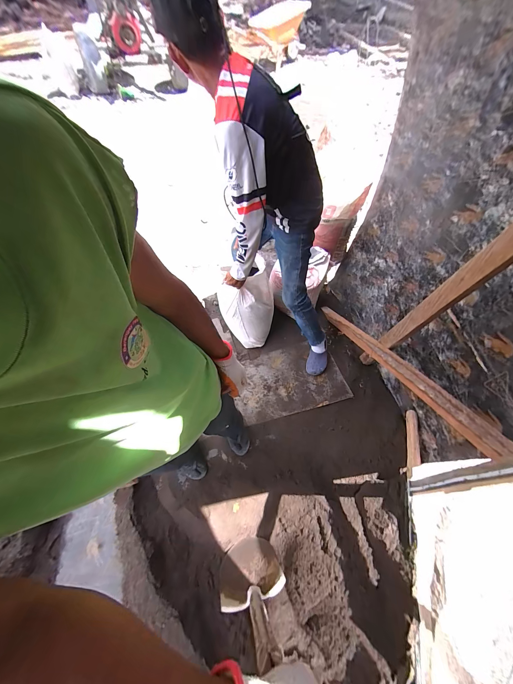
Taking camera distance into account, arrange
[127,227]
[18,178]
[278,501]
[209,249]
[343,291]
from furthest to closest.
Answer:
[209,249] > [343,291] > [278,501] > [127,227] > [18,178]

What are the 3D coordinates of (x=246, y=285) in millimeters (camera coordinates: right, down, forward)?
(-49, -279, 1200)

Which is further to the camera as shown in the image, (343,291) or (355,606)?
(343,291)

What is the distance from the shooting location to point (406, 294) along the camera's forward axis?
3.758ft

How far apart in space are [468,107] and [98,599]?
126.5cm

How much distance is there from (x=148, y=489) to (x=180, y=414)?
0.978 meters

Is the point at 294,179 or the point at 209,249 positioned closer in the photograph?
the point at 294,179

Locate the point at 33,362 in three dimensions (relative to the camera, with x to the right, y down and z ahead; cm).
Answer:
(-14.6, 1.4, 15.7)

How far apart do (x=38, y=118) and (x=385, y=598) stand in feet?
4.424

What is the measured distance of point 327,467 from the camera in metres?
1.209

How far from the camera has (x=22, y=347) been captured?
149 millimetres

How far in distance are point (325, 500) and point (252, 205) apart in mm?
1244

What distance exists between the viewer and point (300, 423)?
50.64 inches

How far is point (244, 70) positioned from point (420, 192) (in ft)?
2.455

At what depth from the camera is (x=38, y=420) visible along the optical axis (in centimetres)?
19.2

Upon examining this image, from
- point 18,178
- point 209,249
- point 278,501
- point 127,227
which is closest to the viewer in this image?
point 18,178

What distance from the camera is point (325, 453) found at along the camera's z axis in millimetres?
1238

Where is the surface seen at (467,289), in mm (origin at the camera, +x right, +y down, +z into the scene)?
(580, -144, 673)

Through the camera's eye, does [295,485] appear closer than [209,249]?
Yes

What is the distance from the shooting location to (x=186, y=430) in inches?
19.46

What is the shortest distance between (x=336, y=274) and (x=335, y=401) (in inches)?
34.01

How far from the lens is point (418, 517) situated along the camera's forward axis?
0.927 m

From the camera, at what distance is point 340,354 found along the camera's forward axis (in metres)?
1.484
